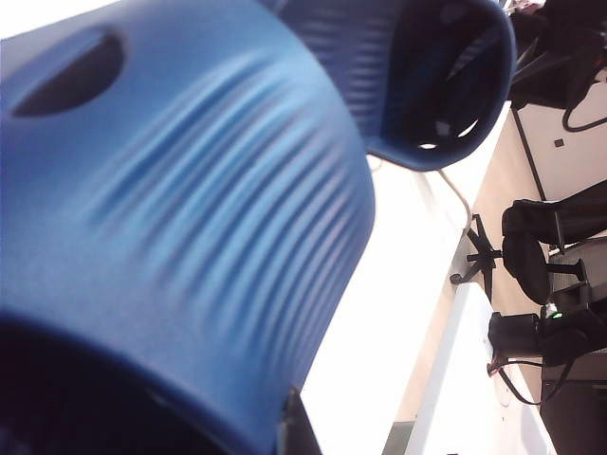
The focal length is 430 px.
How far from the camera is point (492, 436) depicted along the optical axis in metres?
0.569

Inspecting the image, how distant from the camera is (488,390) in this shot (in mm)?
593

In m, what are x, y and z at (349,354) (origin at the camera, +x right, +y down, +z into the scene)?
(0.030, 0.101, 0.345)

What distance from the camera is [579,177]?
4.529 meters

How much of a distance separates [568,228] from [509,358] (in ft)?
7.093

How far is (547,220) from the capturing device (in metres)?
2.386

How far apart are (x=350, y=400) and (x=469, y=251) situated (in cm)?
260.2

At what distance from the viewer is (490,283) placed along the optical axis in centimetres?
275.9

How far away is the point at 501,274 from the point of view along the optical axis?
2952 mm

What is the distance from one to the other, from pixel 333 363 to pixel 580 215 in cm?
252.6

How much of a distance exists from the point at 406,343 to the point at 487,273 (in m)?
2.559

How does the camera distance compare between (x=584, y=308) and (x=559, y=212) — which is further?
(x=559, y=212)

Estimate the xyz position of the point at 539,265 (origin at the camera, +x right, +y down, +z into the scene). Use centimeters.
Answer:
(133.8, 21.9, 254.5)

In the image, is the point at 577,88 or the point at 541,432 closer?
the point at 577,88

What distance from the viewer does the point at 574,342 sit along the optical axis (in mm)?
544

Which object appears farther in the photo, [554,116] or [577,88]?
[554,116]

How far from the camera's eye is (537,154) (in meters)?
4.737

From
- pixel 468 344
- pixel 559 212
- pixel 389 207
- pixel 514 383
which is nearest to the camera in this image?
pixel 389 207

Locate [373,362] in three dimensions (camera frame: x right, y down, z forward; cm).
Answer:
(5.3, 11.5, 36.9)

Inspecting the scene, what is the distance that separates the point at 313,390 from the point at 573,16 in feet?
1.176

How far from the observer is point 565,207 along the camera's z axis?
2404mm

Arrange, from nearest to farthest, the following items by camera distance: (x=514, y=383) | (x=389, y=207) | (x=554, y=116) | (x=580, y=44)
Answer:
1. (x=580, y=44)
2. (x=389, y=207)
3. (x=514, y=383)
4. (x=554, y=116)

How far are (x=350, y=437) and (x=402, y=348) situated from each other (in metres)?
0.115
